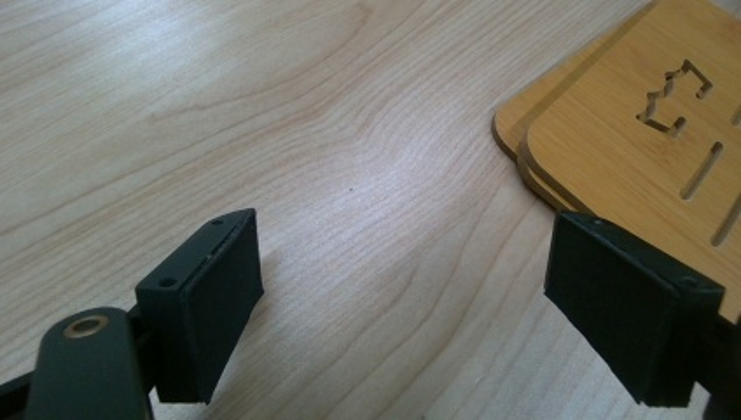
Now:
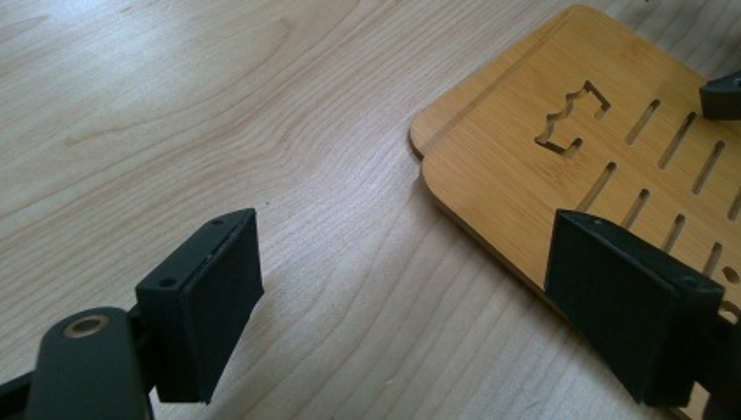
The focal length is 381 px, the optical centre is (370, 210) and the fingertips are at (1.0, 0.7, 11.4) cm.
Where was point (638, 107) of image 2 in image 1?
[739, 88]
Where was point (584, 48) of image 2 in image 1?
[681, 25]
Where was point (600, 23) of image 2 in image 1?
[695, 2]
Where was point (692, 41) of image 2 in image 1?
out of view
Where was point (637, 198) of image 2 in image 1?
out of view
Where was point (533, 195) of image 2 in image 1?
[639, 171]
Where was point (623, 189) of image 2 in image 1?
[732, 171]
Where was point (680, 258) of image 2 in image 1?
out of view
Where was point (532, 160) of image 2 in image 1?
[635, 136]
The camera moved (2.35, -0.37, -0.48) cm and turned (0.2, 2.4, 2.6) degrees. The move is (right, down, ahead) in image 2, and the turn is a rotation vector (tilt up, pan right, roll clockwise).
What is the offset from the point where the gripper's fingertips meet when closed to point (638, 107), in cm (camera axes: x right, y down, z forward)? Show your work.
In image 1: (739, 88)
Lens distortion: small
Without the rotation = (739, 88) rotated by (-0.2, -2.4, -2.6) degrees = (703, 78)
Disparity in x = 703 - 638 = 65 px
Pixels from centre = 703 - 370 = 333 px
Depth = (focal length · move right - pixels from centre · move ahead) / disparity = (381 · 2.35 - 333 · (-0.48)) / 65 = (895.35 - (-159.84)) / 65 = 1055.19 / 65 = 16.2 cm
Right of the camera = (x - centre x) · depth / focal length = (638 - 370) · 16.2 / 381 = 11.4 cm
Down from the camera = (y - centre y) · depth / focal length = (107 - 210) · 16.2 / 381 = -4.4 cm
Offset = (right, down, depth) - fingertips = (11.4, -4.4, 16.2) - (1.0, 0.7, 11.4) = (10.4, -5.1, 4.8) cm
Would closing now pinch that exact spot? no
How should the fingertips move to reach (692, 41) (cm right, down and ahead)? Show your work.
In image 1: out of view, so can't triangulate
Estimated depth ≈ 20.3 cm
Right of the camera ≈ 17.4 cm
Down from the camera ≈ -9.1 cm
Offset = (right, down, depth) - fingertips = (17.4, -9.1, 20.3) - (1.0, 0.7, 11.4) = (16.4, -9.8, 8.9) cm
Would closing now pinch that exact spot? no
